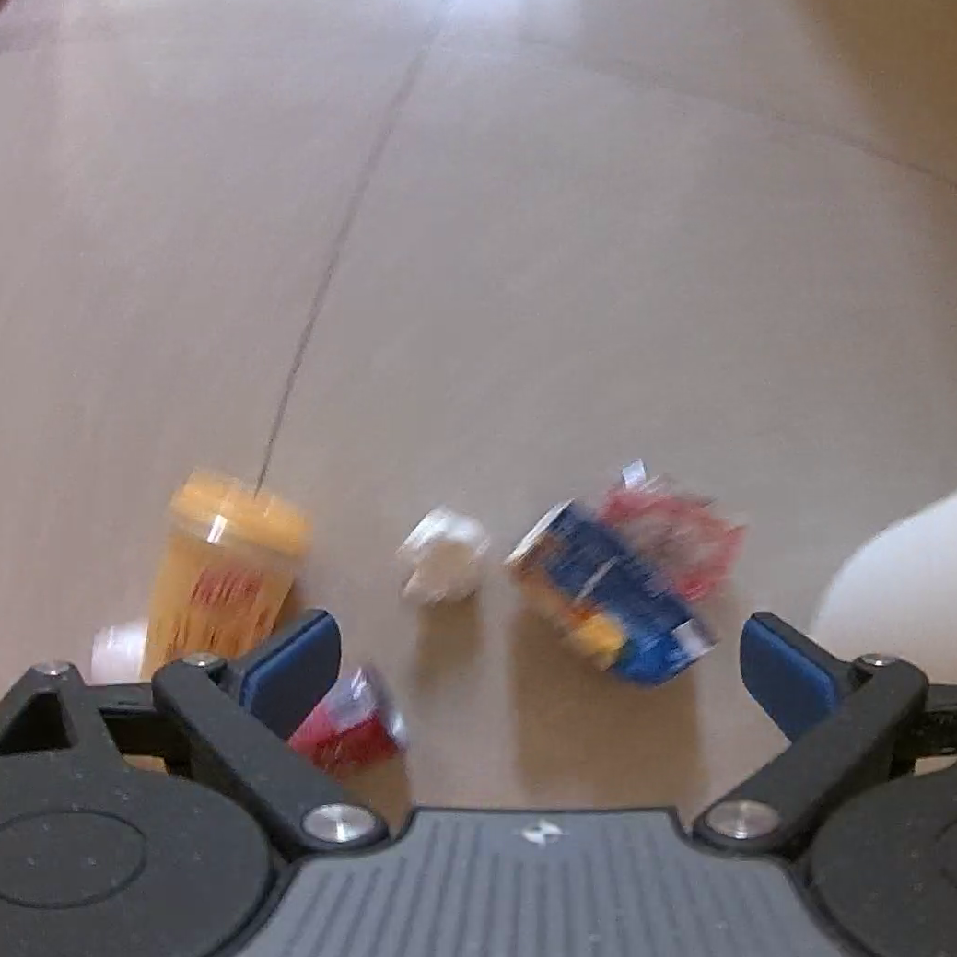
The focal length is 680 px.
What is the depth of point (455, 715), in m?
0.347
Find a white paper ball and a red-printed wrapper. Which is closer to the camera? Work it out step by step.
White paper ball: at (444, 558), depth: about 36.1 cm
Red-printed wrapper: at (678, 538), depth: about 40.5 cm
Compare the depths: 36.1 < 40.5
Answer: white paper ball
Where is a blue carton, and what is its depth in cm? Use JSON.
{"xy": [603, 603], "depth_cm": 35.8}
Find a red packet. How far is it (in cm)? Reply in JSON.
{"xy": [346, 723], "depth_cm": 29.7}
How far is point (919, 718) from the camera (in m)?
0.085
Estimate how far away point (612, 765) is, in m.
0.352
